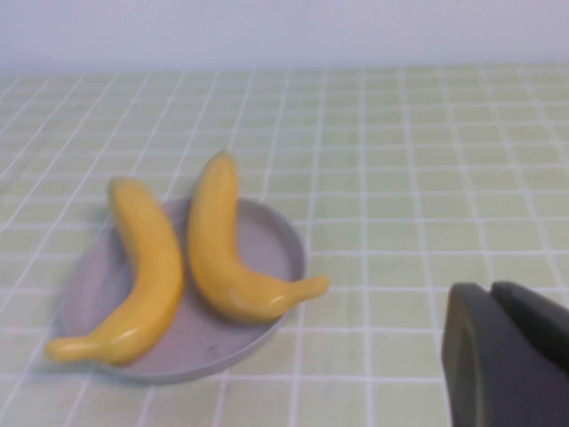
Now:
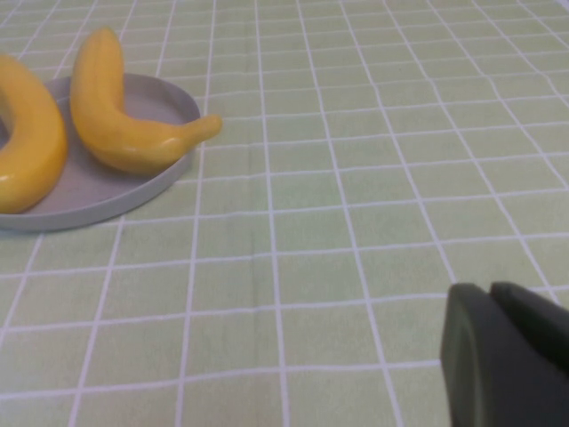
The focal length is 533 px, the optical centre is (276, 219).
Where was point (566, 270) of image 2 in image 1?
out of view
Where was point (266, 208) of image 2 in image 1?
[364, 374]
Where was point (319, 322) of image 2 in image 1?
out of view
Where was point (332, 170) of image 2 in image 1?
[432, 330]
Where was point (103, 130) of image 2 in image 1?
[217, 280]
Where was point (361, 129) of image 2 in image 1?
[464, 279]
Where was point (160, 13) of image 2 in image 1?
[269, 111]
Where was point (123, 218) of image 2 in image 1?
[226, 371]
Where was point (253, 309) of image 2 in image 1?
out of view
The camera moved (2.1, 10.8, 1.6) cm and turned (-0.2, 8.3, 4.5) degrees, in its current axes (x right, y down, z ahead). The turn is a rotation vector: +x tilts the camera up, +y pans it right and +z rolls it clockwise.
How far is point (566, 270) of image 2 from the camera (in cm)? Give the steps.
Same point in image 1: out of view, so can't triangulate
Estimated depth ≈ 30.9 cm
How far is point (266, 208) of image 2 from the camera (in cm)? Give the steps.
Same point in image 1: (364, 374)
Lens distortion: small
With the camera's turn undone = (364, 374) rotated by (0.2, -8.3, -4.5) degrees = (298, 365)
Disparity in y = 365 - 208 = 157 px
Pixels from centre = 365 - 219 = 146 px
Depth = (focal length × move down - pixels from centre × move ahead) / disparity = (533 × 10.8 - 146 × 1.6) / 157 = (5756.4 - 233.6) / 157 = 5522.8 / 157 = 35.2 cm
